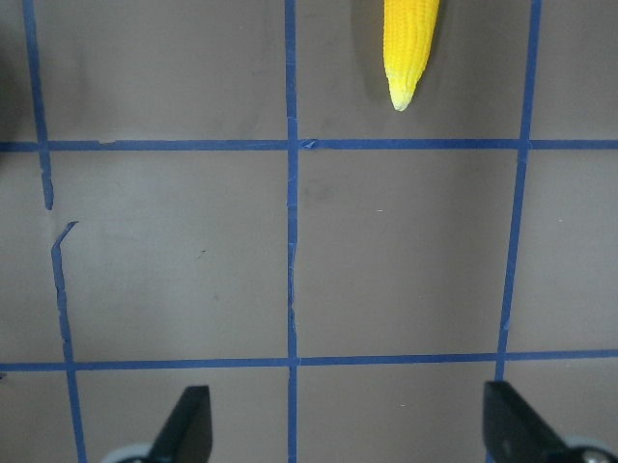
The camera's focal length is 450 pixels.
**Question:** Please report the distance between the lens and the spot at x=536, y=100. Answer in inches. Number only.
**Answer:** 19.0

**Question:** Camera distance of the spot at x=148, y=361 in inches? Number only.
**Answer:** 20.8

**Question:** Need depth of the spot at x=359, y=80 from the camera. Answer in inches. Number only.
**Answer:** 18.5

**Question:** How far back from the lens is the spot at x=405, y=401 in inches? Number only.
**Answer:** 21.8

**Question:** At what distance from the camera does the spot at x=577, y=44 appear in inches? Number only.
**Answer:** 18.6

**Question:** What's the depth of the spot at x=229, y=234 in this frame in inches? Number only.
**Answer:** 19.7

